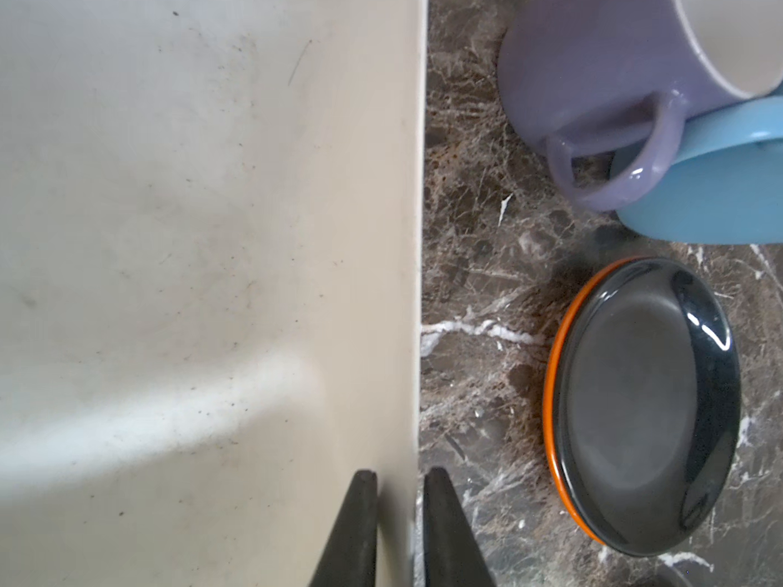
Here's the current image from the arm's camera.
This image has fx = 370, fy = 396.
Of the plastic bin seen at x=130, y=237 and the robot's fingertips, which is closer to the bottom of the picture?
The robot's fingertips
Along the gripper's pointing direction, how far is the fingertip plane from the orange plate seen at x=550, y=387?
7.7 centimeters
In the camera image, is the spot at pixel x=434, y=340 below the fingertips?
No
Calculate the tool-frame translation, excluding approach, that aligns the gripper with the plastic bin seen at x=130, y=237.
Left by 8.9 centimeters; up by 4.4 centimeters
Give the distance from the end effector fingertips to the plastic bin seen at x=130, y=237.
11.5 centimeters
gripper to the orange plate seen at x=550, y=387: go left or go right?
Right
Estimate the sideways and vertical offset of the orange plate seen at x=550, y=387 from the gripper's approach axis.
Right by 7.5 centimeters; down by 3.5 centimeters
